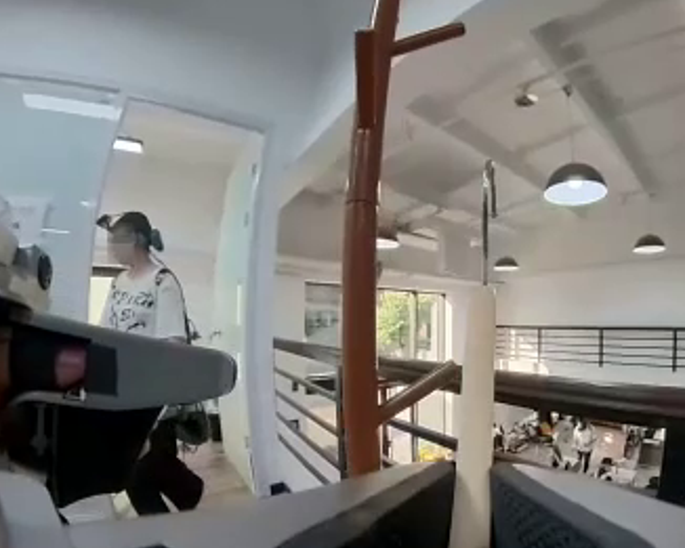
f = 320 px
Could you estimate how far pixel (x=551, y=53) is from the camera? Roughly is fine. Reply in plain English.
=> I'd estimate 7 ft.
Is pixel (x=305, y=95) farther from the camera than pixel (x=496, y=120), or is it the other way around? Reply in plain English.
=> Pixel (x=496, y=120), I'd say.
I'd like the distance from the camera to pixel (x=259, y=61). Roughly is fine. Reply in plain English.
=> 7 ft.
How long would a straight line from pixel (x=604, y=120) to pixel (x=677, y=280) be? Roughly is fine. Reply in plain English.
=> Approximately 11 ft.
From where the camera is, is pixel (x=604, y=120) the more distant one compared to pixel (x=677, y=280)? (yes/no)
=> no
